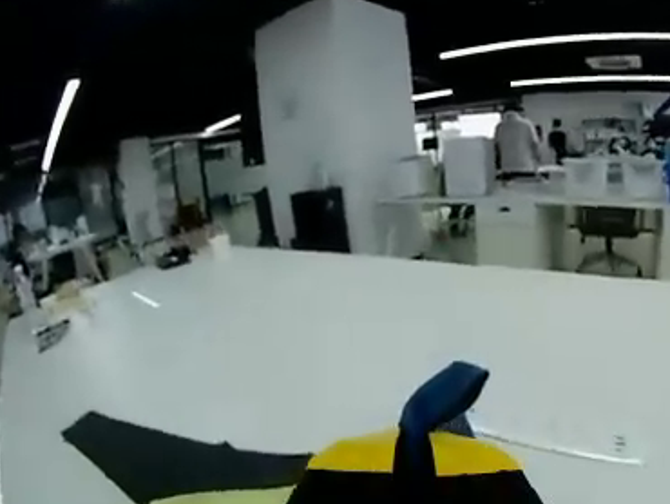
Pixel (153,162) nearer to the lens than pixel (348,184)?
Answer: no
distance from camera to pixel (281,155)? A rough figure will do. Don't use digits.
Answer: three hundred thirty-seven centimetres
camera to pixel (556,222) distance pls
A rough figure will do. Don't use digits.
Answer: two hundred thirty-eight centimetres
